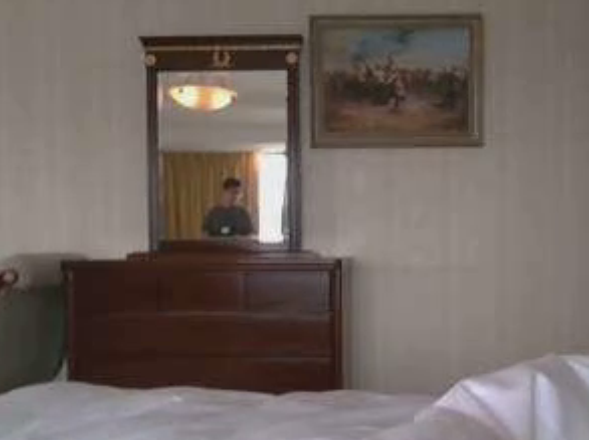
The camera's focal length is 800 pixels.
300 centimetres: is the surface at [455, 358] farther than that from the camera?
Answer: Yes
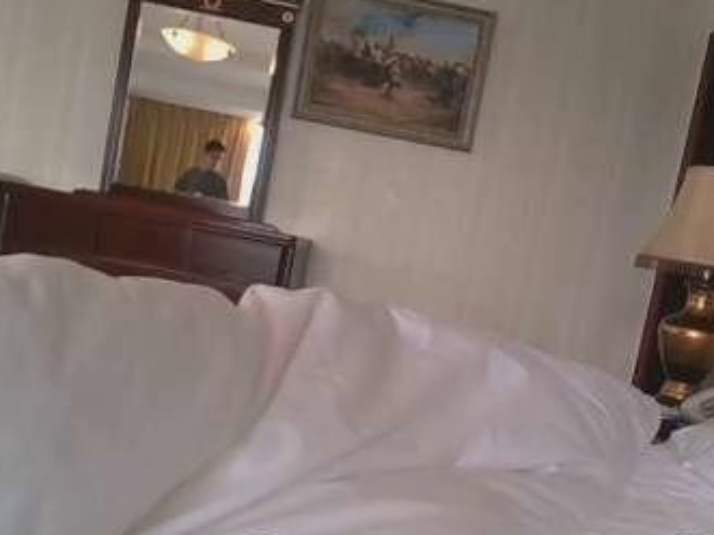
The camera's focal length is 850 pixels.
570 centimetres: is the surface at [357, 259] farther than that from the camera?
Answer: No
